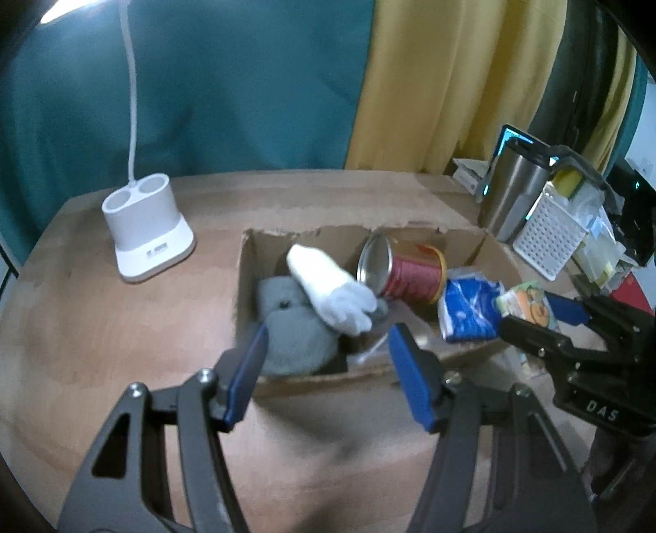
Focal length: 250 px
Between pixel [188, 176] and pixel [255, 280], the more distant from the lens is pixel [188, 176].
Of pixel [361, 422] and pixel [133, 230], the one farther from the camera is pixel [133, 230].
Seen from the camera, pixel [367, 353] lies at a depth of 0.15m.
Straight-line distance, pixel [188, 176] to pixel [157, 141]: 0.09m.
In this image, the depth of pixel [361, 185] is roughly 0.41m.
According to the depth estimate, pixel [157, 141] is 0.31m from the camera.
